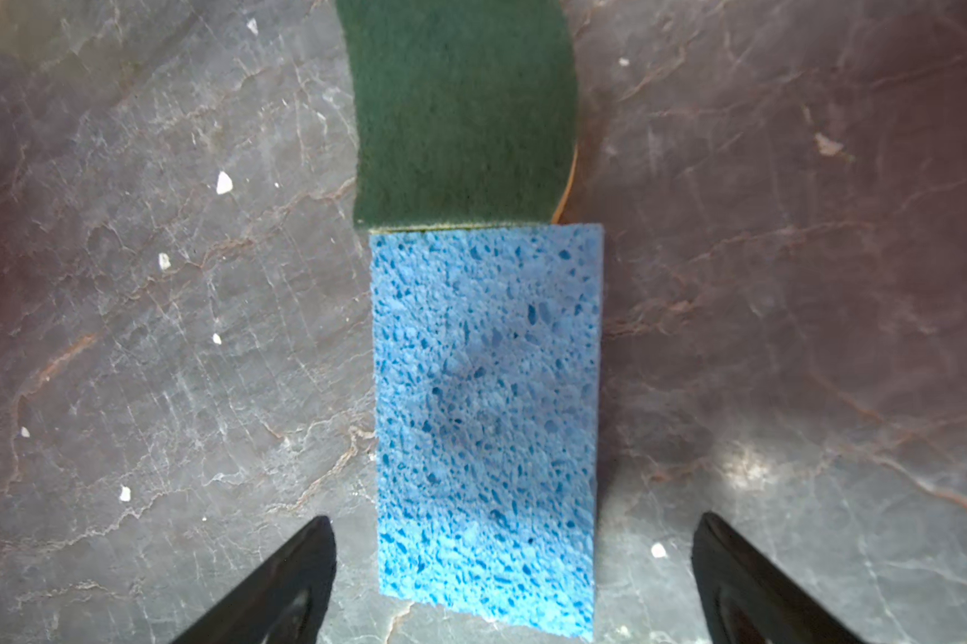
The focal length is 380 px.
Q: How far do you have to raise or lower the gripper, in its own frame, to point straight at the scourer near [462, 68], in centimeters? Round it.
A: Shift 10 centimeters up.
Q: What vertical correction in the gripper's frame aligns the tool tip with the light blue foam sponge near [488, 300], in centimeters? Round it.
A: You'd move 4 centimeters up.
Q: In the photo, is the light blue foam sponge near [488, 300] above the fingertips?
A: Yes.
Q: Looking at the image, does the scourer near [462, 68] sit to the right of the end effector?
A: no
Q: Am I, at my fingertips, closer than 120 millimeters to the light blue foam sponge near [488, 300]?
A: yes
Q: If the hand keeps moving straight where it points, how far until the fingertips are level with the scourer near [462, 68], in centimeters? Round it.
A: Close to 6 centimeters.
